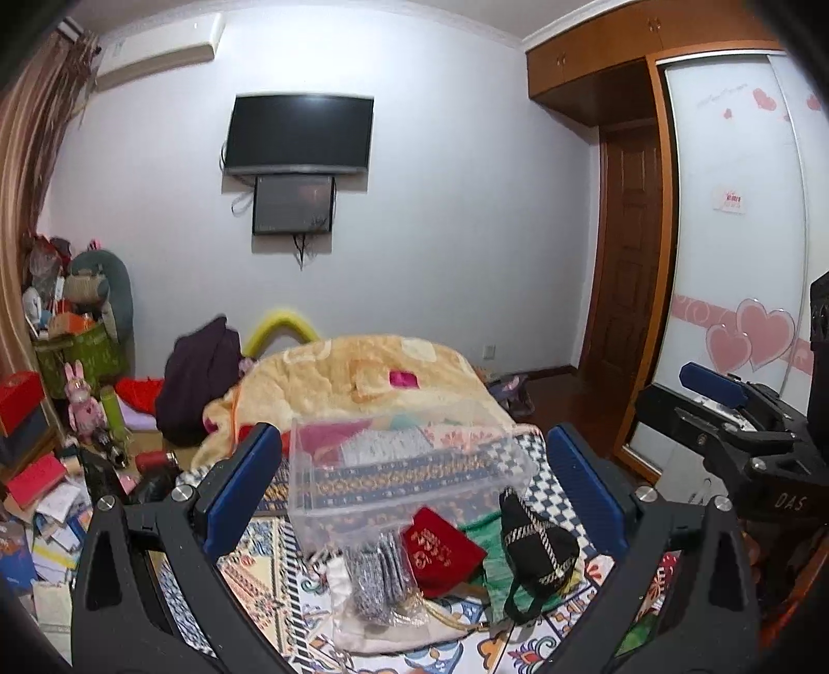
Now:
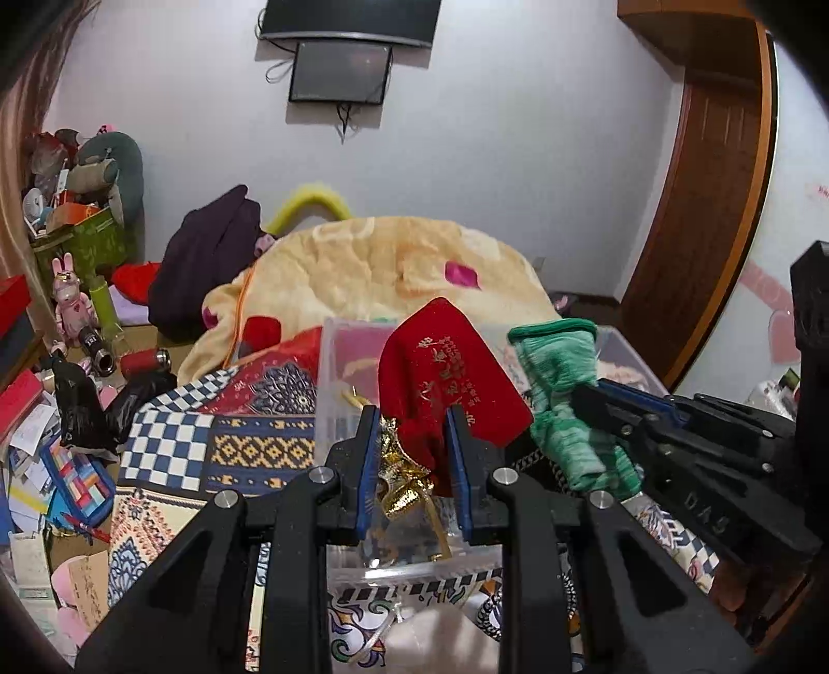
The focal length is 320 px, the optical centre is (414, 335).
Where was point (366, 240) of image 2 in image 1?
[325, 360]
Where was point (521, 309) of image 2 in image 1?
[456, 398]
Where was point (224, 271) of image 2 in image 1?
[216, 388]
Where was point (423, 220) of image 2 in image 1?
[369, 337]
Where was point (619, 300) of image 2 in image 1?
[576, 365]
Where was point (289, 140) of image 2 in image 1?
[256, 268]
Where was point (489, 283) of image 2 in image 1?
[427, 381]
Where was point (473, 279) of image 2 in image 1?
[413, 380]
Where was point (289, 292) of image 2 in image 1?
[270, 405]
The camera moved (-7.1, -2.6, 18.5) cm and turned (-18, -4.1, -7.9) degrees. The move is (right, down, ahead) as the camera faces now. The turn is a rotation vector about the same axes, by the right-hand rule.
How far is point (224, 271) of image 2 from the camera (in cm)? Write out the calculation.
Match in image 1: (216, 388)
Lens distortion: too large to triangulate
Depth ≈ 60.2 cm
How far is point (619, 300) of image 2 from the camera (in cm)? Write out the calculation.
Match in image 1: (576, 365)
Lens distortion: too large to triangulate
Depth ≈ 210.5 cm
